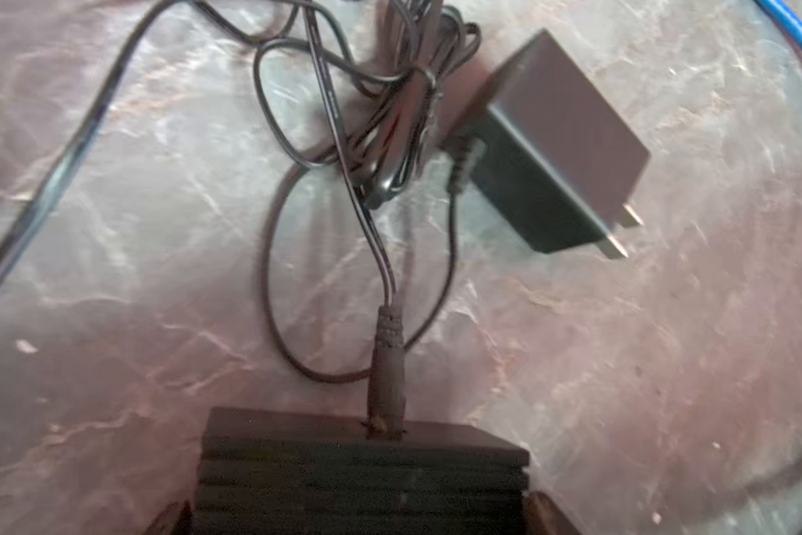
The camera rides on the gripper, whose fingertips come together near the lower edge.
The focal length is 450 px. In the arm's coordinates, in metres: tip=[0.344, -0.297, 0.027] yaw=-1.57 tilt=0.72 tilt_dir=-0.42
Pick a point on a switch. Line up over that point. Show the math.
Switch: at (362, 529)
Where the gripper would land: (349, 528)
Offset right in the image ≈ -0.003 m
Offset up in the image ≈ 0.005 m
Image right, in the arm's axes = (cos(yaw), sin(yaw)) = (cos(-1.57), sin(-1.57)) = (0.001, -1.000)
Image up, in the arm's axes = (-sin(yaw), cos(yaw)) = (1.000, 0.001)
Move = offset right * image right + offset up * image up = -0.003 * (0.001, -1.000) + 0.005 * (1.000, 0.001) = (0.005, 0.003) m
Goal = tip + move = (0.344, -0.297) + (0.005, 0.003) = (0.349, -0.294) m
Length of the move = sqrt(0.005^2 + 0.003^2) = 0.006 m
Lined up already (within 0.02 m)? 0.006 < 0.02, so yes
